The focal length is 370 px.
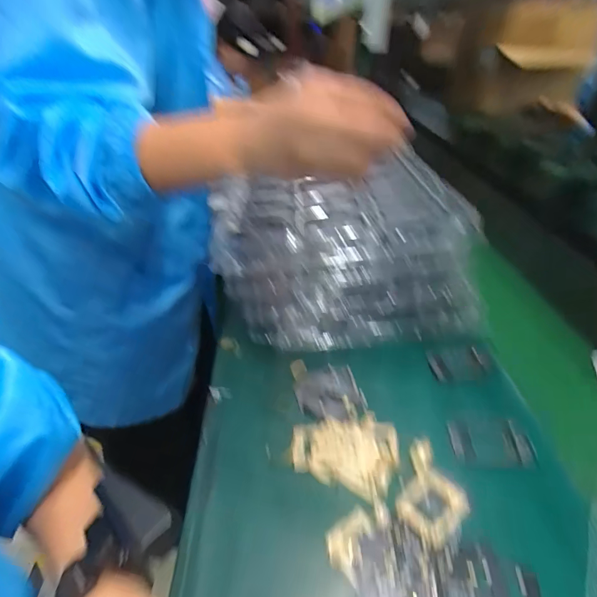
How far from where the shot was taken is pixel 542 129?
111.8cm

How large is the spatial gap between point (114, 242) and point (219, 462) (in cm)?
32.3

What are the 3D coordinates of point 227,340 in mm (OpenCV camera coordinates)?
(-97, 58, 510)

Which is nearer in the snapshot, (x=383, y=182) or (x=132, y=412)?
(x=383, y=182)

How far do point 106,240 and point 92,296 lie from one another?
0.090m

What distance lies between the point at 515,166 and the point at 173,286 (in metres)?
1.181

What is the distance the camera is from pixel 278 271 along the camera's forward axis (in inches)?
17.20

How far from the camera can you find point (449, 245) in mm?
420

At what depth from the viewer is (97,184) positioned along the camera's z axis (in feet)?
1.026

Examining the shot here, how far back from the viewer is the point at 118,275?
539 mm

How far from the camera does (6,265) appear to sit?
0.517 metres

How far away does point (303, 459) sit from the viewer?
14.62 inches

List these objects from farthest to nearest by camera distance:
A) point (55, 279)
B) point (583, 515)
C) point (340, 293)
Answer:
1. point (55, 279)
2. point (340, 293)
3. point (583, 515)

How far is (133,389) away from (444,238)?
20.97 inches

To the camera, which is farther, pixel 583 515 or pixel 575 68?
pixel 575 68

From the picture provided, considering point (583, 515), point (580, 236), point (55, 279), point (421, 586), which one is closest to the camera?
point (421, 586)

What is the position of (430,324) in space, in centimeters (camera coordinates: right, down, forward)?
(16.7, 3.3, 46.9)

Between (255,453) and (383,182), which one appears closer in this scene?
(255,453)

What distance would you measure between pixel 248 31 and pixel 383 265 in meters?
1.513

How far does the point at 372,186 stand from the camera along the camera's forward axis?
19.04 inches

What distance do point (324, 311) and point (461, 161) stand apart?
103.9cm

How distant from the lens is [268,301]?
0.462 m

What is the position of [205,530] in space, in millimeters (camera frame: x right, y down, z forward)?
(-83, 208, 334)
